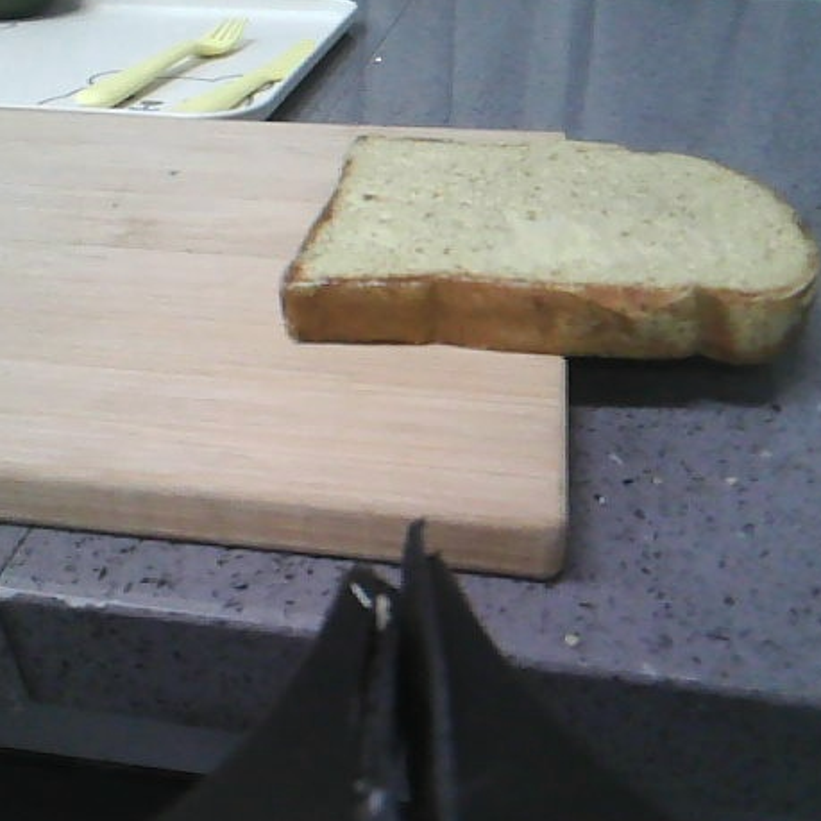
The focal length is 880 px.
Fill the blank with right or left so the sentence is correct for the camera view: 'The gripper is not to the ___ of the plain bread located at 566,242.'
Right
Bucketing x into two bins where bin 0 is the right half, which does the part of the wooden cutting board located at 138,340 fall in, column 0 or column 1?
Column 1
